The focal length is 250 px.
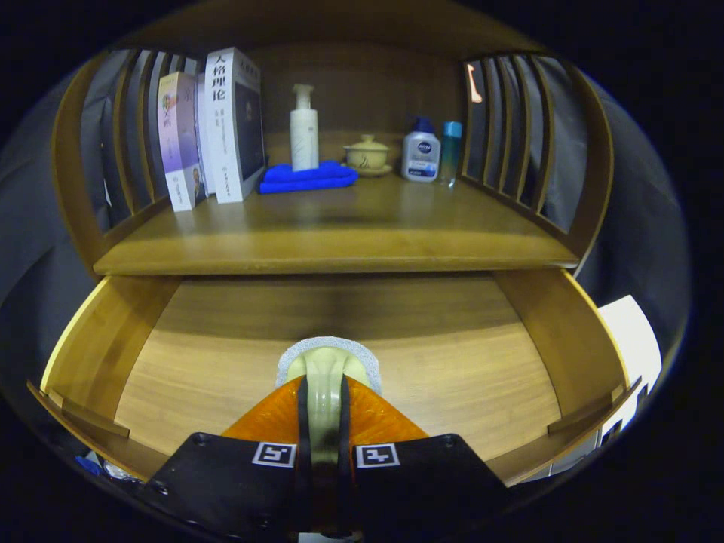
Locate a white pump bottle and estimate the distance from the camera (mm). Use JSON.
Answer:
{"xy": [304, 130], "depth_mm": 305}

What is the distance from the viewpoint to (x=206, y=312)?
26.0cm

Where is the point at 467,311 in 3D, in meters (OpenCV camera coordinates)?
(0.137, 0.056, 0.295)

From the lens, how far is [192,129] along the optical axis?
0.696ft

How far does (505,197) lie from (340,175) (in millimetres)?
262

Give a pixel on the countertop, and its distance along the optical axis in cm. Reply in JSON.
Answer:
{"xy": [332, 226], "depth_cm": 21.7}

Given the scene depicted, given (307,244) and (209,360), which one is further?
(209,360)

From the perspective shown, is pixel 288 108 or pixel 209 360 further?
pixel 288 108

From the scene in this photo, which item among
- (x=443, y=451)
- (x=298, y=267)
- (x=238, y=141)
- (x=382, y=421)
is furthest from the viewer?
(x=238, y=141)

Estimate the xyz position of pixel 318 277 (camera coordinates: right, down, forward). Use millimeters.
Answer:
(-58, 10, 331)

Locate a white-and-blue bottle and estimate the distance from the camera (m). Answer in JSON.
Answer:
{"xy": [421, 151], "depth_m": 0.350}

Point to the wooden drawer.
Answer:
(99, 347)

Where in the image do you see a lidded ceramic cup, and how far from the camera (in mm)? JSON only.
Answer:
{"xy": [367, 154], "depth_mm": 349}

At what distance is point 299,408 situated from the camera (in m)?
0.10

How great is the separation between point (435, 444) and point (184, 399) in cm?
23.4

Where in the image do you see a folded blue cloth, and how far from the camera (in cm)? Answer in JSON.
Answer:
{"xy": [306, 178], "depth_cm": 30.6}

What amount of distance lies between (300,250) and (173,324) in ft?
0.71

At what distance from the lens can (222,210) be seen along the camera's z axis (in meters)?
0.25

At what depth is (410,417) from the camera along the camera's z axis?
0.18 metres

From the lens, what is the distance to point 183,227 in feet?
0.69

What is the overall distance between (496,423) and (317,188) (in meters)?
0.38

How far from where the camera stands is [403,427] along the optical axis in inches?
3.31

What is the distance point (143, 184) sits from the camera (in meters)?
0.21
